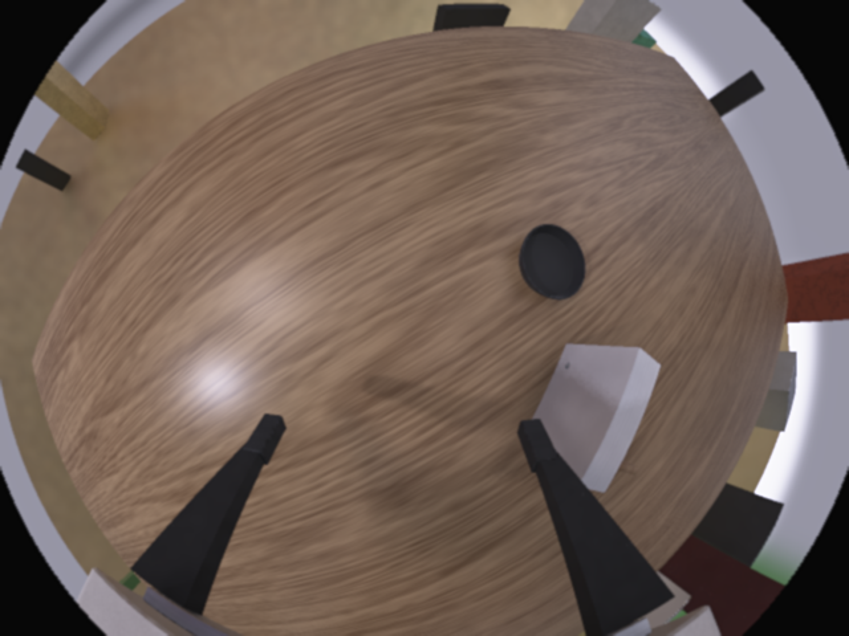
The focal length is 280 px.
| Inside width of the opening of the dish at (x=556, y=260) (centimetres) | 5.1 |
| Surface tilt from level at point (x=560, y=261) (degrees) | 0 |
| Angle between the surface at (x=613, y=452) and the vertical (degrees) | 90 |
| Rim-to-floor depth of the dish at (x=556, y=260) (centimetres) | 1.0 |
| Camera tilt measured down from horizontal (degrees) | 82 |
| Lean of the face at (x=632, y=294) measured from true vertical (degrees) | 90 |
